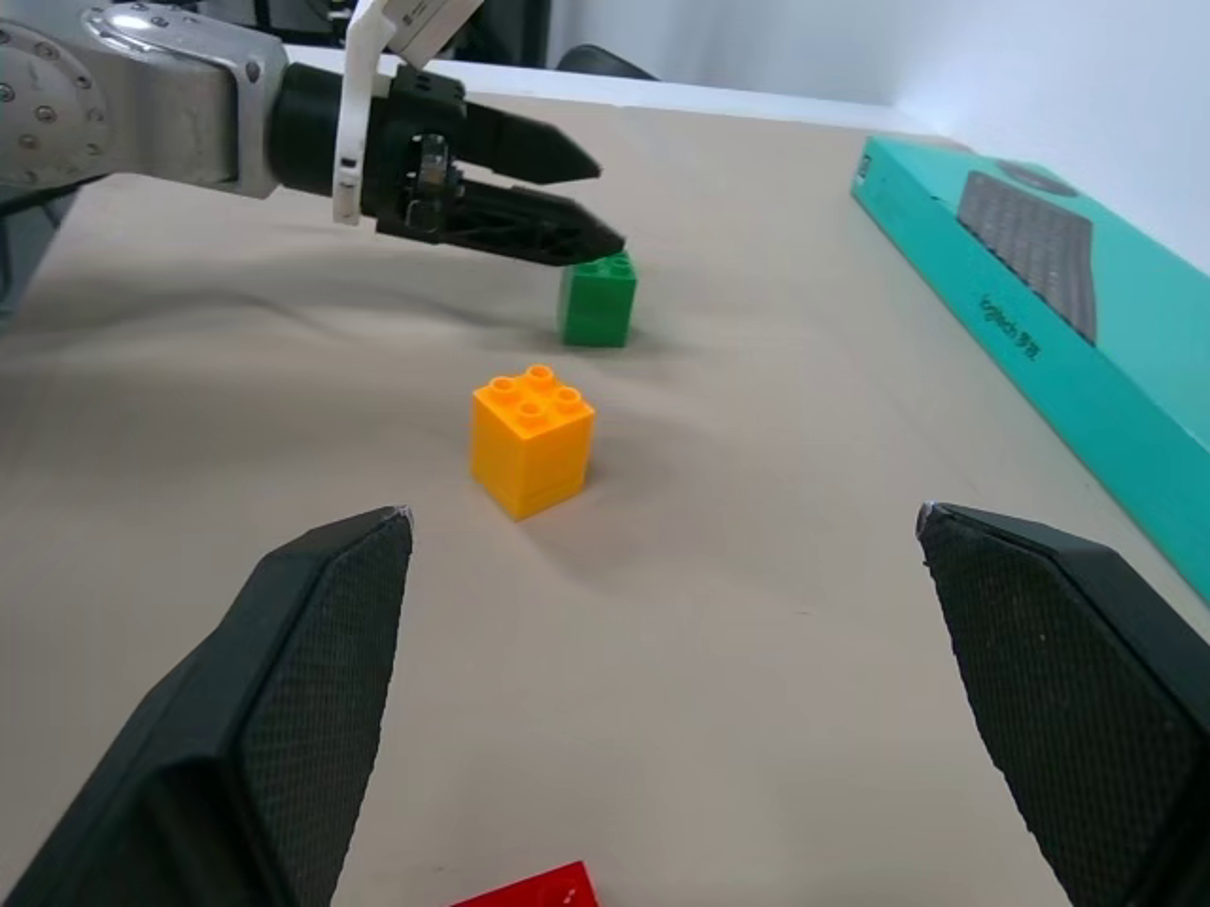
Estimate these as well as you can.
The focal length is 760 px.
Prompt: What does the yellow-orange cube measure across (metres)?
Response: 0.041

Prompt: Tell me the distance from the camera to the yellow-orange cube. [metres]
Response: 0.239

